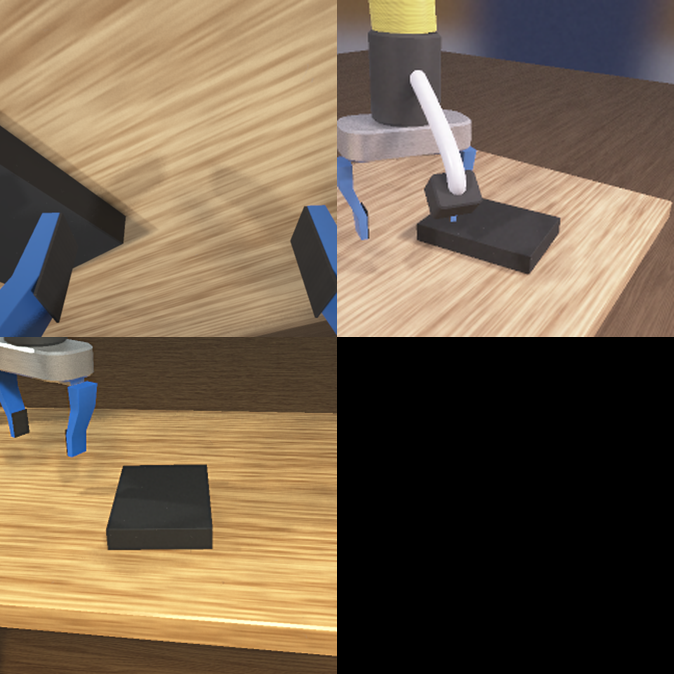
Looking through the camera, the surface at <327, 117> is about 17 centimeters away.
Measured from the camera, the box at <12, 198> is 17 centimeters away.
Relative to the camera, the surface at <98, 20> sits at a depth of 13 centimeters.
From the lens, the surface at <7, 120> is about 16 centimeters away.
